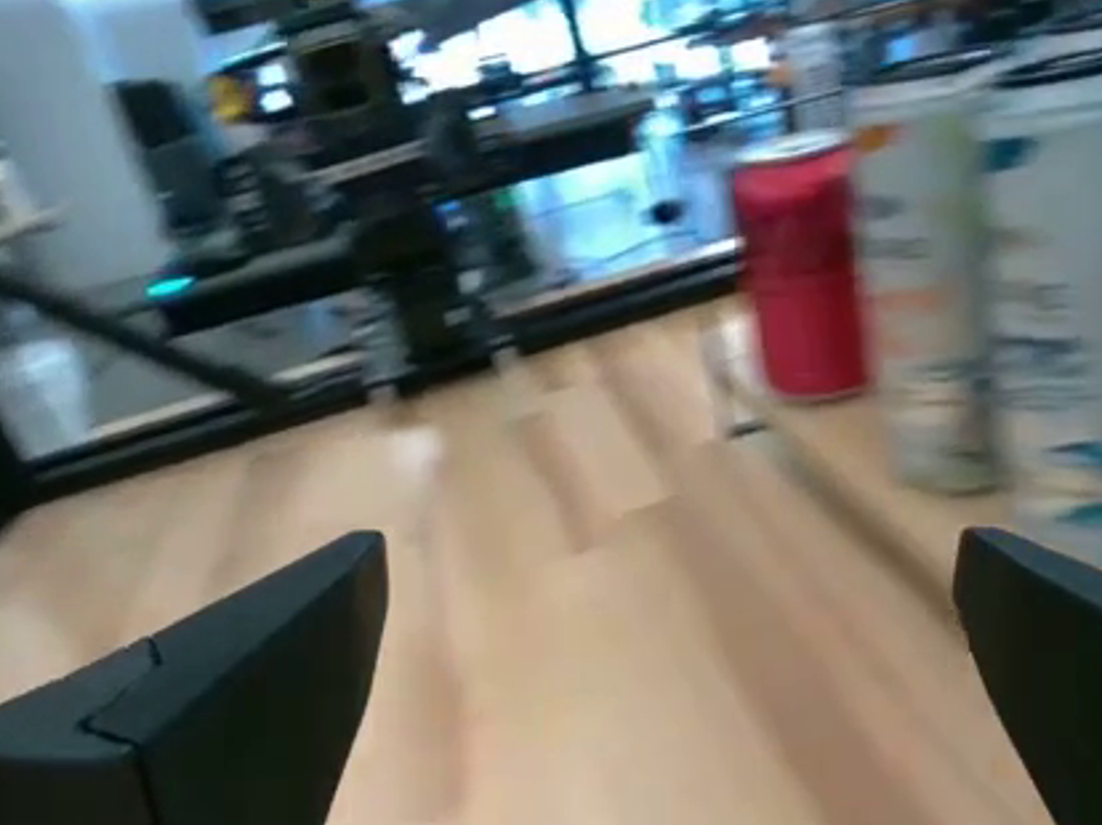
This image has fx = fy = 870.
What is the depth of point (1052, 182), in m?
0.214
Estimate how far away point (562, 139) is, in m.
1.119
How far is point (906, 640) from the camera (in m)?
0.332
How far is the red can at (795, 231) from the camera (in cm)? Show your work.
True size ≈ 12.2 cm
Edges: (787, 137), (810, 397)
Size in pixels = √((810 - 787)² + (397 - 137)²) = 261 px
Distance = focal length × true size / size in pixels = 870 × 12.2 / 261 = 40.7 cm
